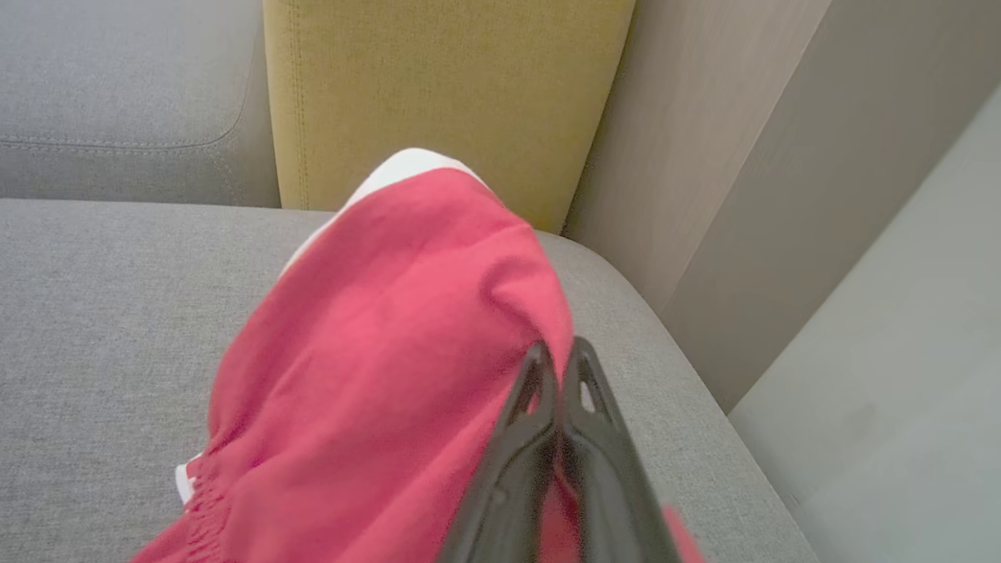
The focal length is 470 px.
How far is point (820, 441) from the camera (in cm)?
53.8
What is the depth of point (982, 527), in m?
0.40
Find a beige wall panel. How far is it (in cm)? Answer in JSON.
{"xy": [756, 125], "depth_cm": 34.1}
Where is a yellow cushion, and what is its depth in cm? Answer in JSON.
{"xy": [449, 58], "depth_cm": 38.4}
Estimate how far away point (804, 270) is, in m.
0.47
